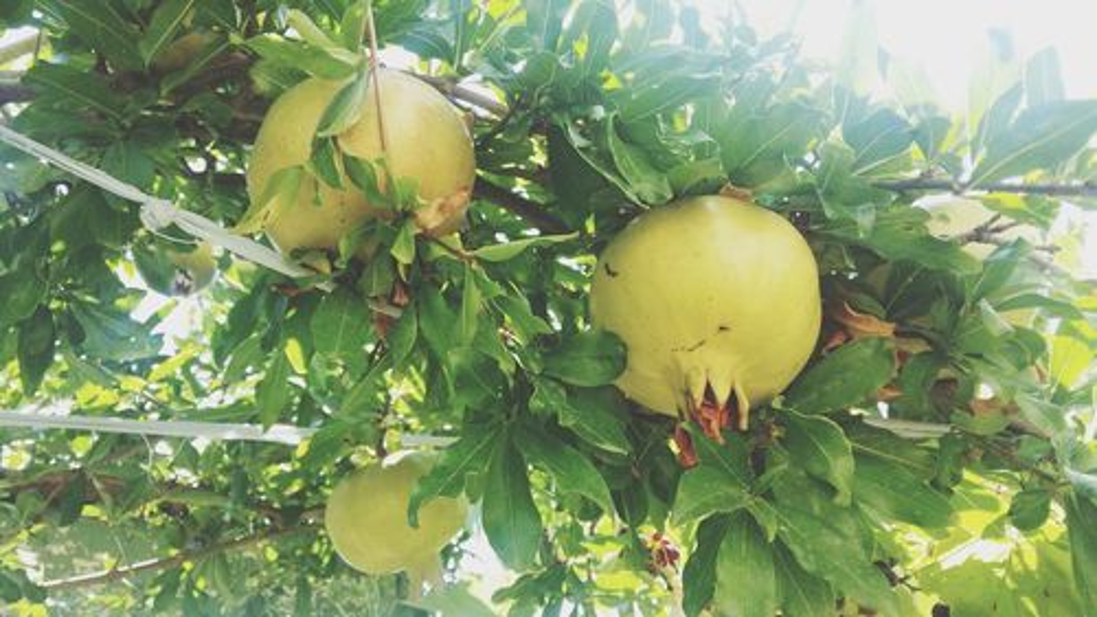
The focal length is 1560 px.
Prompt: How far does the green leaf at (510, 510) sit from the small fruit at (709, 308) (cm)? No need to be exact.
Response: Roughly 11 centimeters in a straight line.

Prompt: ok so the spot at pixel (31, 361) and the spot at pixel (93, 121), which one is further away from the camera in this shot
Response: The spot at pixel (31, 361), by depth.

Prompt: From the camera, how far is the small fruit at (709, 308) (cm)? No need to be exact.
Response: The camera is 53 centimeters from the small fruit at (709, 308).

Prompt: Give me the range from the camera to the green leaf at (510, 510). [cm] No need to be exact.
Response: Looks like 58 centimeters.

